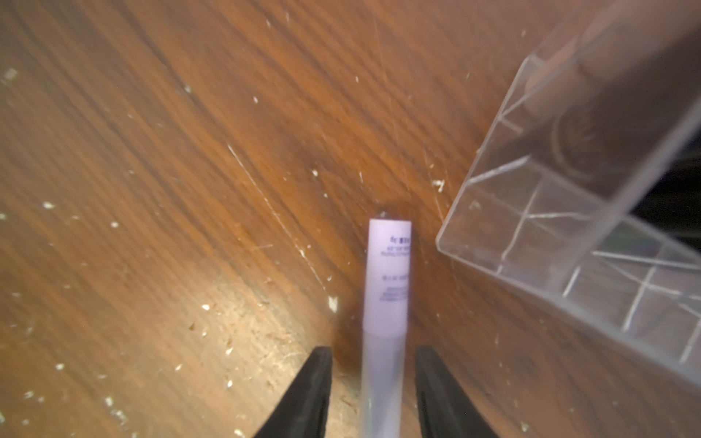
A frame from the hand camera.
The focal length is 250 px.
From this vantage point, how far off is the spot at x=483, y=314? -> 11.6 centimetres.
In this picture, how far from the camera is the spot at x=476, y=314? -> 11.5 centimetres.
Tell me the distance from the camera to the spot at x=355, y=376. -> 11.2 centimetres.
